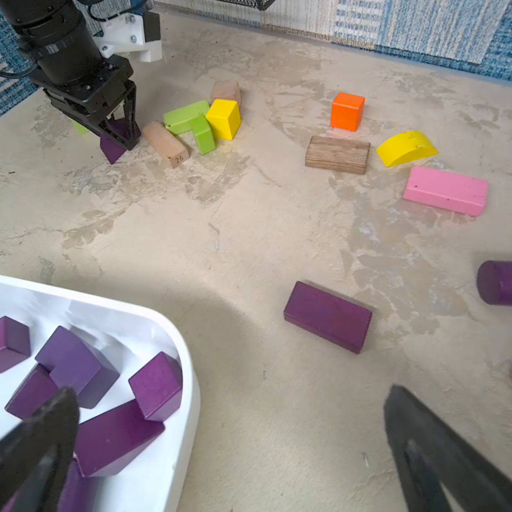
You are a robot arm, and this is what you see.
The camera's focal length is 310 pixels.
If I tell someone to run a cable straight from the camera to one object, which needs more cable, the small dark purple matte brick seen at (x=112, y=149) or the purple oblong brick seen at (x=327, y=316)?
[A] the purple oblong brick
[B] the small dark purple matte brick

B

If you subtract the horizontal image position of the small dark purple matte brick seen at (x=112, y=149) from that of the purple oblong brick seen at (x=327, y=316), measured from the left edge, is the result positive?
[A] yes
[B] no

A

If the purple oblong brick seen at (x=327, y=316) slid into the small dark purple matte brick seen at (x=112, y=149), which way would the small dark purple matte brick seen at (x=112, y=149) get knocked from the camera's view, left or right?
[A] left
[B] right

A

